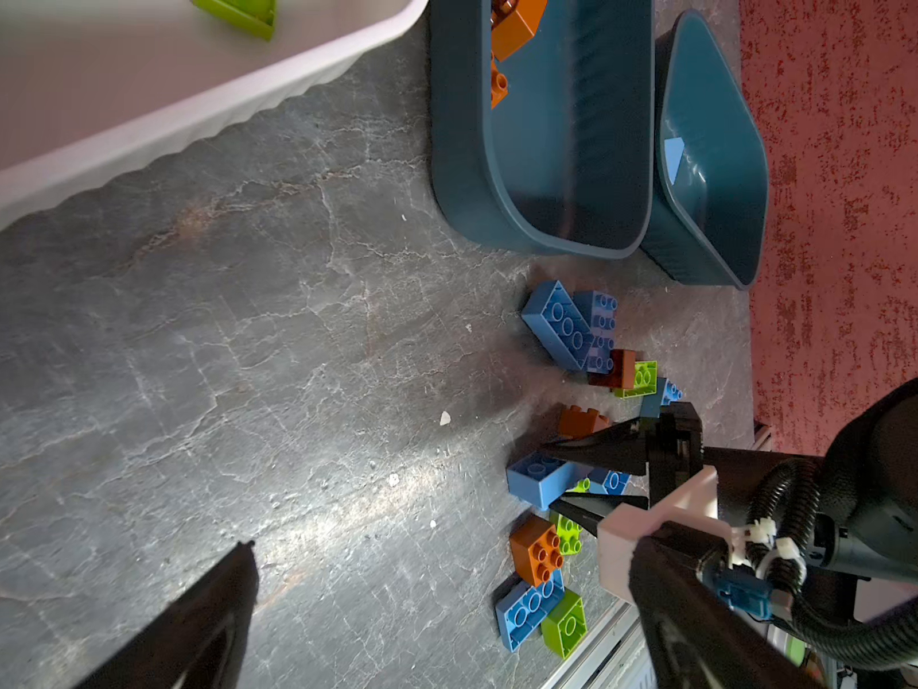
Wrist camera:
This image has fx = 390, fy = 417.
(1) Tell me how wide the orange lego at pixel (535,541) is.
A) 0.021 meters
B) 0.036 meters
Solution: B
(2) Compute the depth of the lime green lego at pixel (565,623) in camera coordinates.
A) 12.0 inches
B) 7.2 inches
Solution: A
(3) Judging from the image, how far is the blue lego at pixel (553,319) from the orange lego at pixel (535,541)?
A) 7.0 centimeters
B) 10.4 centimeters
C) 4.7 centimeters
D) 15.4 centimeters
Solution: D
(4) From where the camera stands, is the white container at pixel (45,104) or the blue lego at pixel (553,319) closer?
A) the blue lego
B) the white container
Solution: B
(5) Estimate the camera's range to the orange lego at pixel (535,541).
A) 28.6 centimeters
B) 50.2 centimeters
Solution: A
